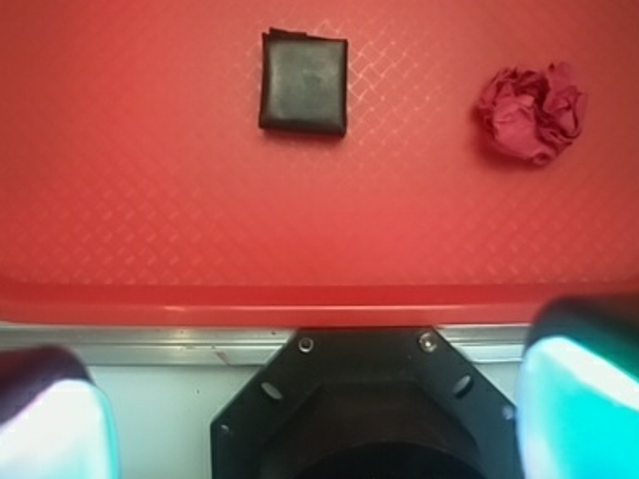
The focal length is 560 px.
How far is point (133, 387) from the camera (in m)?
0.276
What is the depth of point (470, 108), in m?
0.288
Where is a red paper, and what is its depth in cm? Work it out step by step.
Pixel: (528, 108)
Edge pixels: (483, 121), (585, 110)
Span in pixels = √((585 − 483)² + (121 − 110)²) = 103 px
Actual span ≈ 4.5 cm
Distance = focal length × actual span / span in pixels = 560 × 4.5 / 103 = 24.5 cm
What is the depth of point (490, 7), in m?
0.292
